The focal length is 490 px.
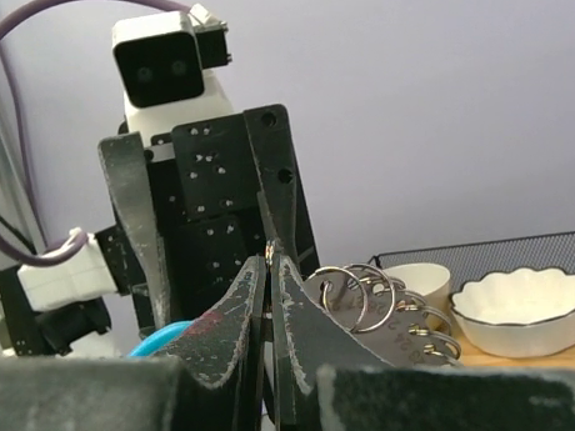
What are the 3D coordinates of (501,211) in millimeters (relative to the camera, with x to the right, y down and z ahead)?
(324, -6, 741)

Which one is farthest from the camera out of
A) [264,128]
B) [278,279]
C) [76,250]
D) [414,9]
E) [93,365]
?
[414,9]

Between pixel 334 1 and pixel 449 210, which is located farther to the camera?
pixel 449 210

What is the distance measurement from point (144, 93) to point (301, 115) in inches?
19.13

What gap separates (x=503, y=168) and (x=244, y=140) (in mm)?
588

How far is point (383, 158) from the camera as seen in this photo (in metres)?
0.73

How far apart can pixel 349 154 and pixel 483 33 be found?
256 millimetres

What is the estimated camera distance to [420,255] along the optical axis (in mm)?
637

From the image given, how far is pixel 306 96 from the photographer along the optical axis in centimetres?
71.9

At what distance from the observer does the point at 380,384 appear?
33 millimetres

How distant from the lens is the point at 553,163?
72.5cm

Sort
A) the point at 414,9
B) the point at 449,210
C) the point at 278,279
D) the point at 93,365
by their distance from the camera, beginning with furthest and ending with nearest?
1. the point at 449,210
2. the point at 414,9
3. the point at 278,279
4. the point at 93,365

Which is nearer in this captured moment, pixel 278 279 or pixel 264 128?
pixel 278 279

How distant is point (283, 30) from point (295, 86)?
0.270 feet

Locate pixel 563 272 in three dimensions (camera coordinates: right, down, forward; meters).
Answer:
(0.305, 0.063, 0.542)

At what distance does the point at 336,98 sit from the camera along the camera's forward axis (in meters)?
0.72

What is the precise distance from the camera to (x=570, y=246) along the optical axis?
55.4cm

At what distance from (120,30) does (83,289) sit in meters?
0.29

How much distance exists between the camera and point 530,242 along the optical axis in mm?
572

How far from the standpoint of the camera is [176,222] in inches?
9.74

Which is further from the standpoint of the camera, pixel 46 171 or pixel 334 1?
pixel 46 171

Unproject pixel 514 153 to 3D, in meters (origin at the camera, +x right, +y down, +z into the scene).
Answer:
(0.336, -0.093, 0.723)

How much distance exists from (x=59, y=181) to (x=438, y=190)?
0.58m
